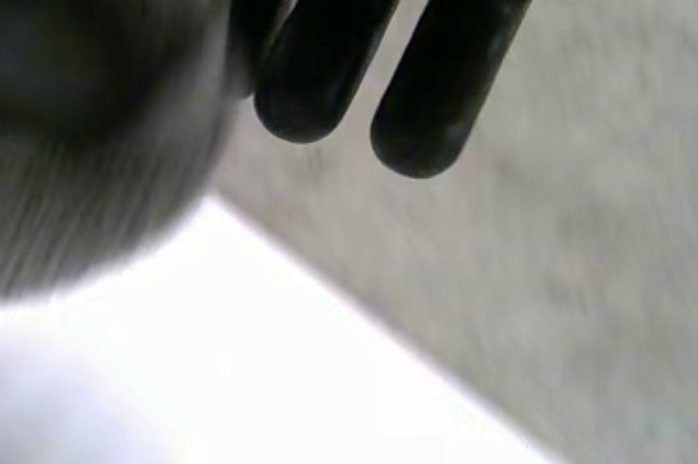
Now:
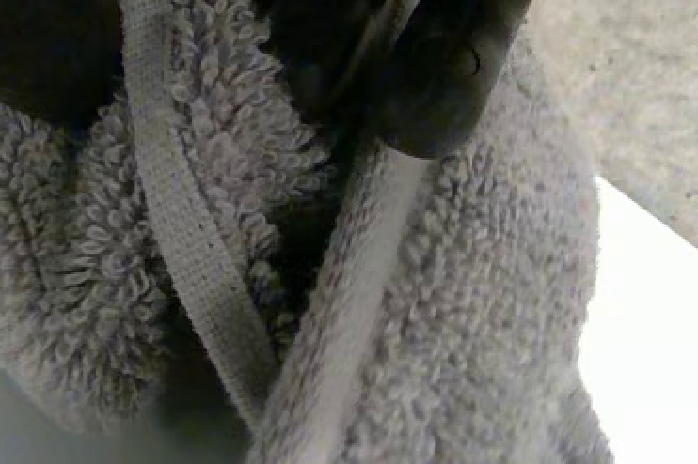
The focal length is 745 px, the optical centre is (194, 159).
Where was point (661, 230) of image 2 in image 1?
[255, 240]
